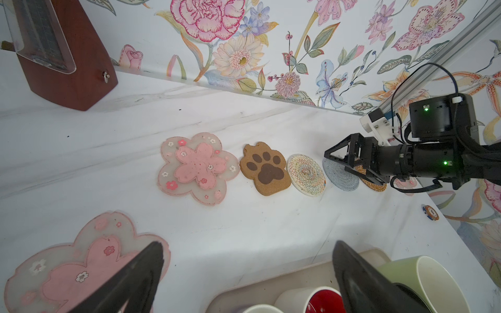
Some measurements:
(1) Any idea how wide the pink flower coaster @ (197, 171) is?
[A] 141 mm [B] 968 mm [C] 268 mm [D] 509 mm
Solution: [A]
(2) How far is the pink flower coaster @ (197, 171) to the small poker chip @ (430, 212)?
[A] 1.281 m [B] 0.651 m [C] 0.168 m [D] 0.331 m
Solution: [B]
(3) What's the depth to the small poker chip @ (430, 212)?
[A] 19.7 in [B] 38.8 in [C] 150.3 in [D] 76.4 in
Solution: [A]
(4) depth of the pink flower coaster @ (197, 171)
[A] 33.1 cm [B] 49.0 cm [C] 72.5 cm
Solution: [A]
